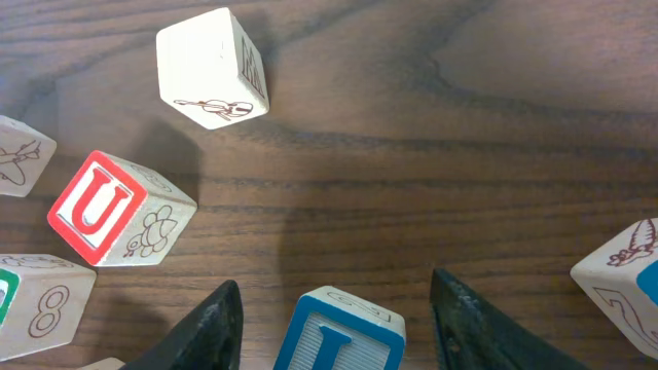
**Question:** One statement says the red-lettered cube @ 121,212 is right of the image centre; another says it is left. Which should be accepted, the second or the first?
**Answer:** the second

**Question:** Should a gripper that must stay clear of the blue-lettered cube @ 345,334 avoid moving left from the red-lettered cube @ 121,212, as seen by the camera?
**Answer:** no

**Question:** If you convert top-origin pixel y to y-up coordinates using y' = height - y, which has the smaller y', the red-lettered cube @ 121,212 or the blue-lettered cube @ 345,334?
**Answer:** the blue-lettered cube

